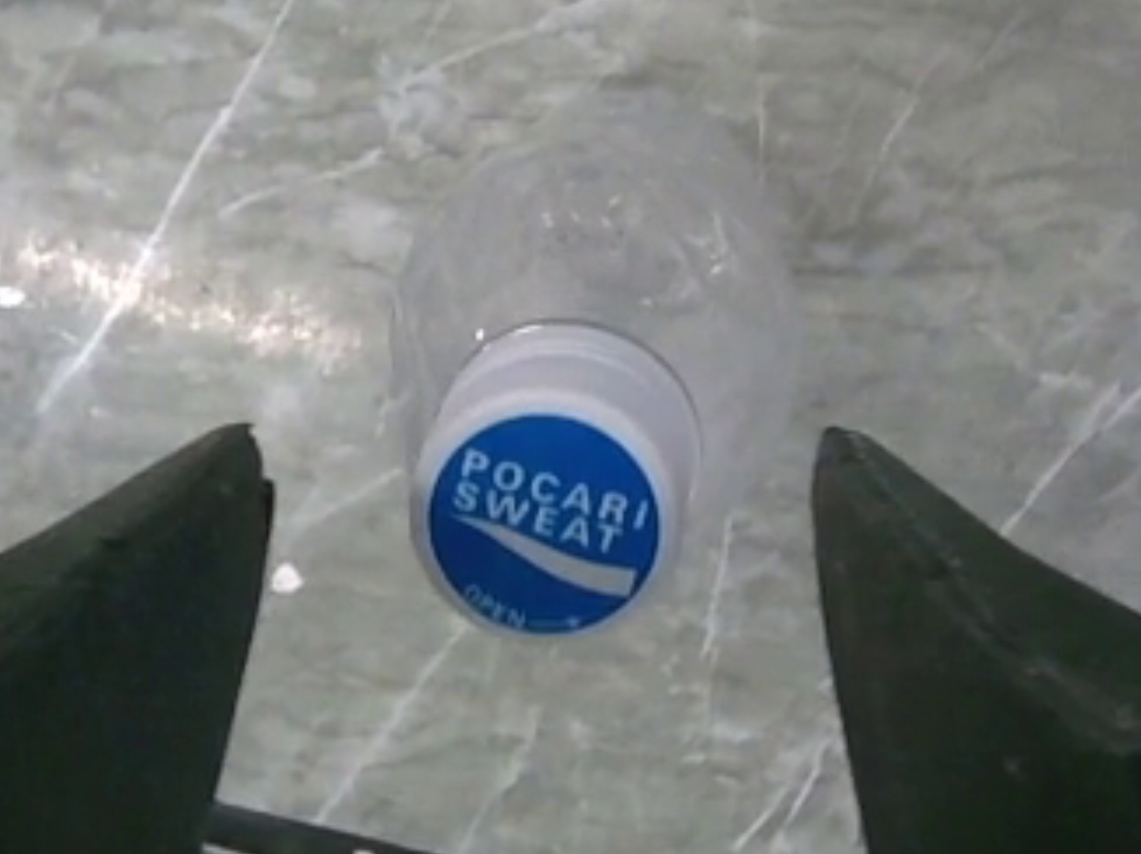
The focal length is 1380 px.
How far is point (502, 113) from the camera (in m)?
0.350
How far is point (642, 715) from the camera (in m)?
0.379
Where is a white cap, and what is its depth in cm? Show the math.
Position in the image: (561, 460)
Edge pixels: (517, 630), (592, 327)
Size in pixels = √((592 - 517)² + (630 - 327)²) = 312 px
Real size ≈ 3.5 cm
Depth = focal length × real size / size in pixels = 1380 × 3.5 / 312 = 15.5 cm
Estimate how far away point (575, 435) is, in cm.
14.3
